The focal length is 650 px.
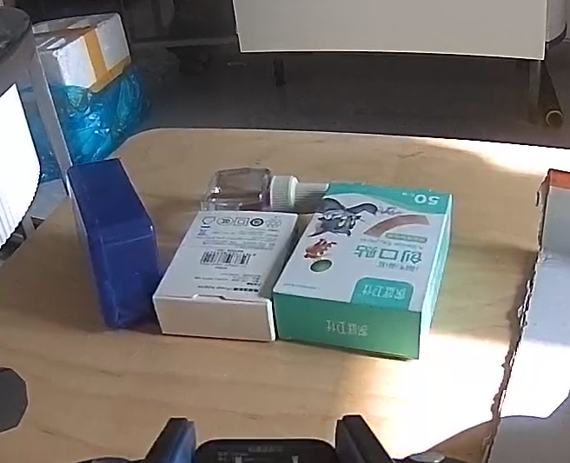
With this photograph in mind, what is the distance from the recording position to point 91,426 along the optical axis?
26.4 centimetres

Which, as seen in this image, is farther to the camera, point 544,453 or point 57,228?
point 57,228

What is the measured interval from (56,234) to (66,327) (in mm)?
98

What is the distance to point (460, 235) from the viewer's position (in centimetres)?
35.3

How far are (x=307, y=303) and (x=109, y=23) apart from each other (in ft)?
3.932

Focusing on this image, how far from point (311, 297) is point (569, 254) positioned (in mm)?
148

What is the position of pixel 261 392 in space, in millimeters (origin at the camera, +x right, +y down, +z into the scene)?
(-10, 69, 274)

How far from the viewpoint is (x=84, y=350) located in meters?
0.306

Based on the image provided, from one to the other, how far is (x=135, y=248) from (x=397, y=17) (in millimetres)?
974

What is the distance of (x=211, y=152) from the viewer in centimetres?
46.7

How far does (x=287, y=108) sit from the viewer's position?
1.397 m

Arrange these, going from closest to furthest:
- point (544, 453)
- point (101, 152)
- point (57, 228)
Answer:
1. point (544, 453)
2. point (57, 228)
3. point (101, 152)

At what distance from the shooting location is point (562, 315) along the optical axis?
28.8 centimetres

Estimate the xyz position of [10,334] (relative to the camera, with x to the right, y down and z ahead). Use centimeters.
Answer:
(-14.7, 5.4, 32.1)

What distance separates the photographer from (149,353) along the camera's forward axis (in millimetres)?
300

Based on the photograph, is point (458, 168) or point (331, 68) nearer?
point (458, 168)

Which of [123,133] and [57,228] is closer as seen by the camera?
[57,228]

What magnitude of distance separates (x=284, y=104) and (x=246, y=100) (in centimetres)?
9.7

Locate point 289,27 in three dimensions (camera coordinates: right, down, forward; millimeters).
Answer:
(11, -394, 1203)

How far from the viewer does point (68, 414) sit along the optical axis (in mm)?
272

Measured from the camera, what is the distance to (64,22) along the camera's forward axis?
1.356 metres

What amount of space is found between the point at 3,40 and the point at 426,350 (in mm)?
584

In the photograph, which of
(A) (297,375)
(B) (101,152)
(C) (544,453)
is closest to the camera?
(C) (544,453)
